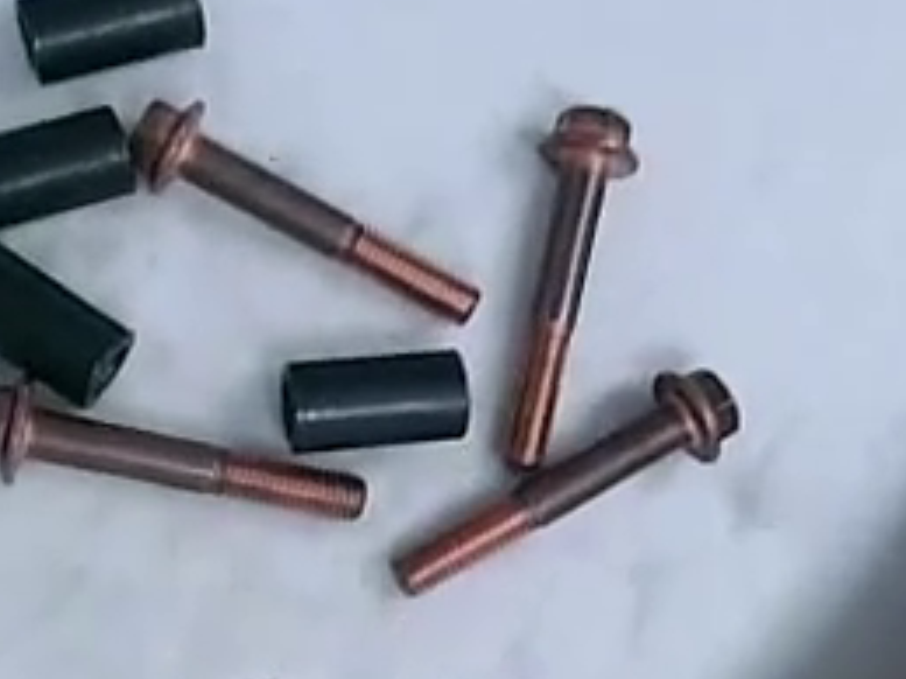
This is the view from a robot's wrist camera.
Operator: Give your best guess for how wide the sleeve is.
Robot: ~1.7 cm
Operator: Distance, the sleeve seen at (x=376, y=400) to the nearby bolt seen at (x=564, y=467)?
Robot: ~4.0 cm
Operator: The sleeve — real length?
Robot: ~3.6 cm
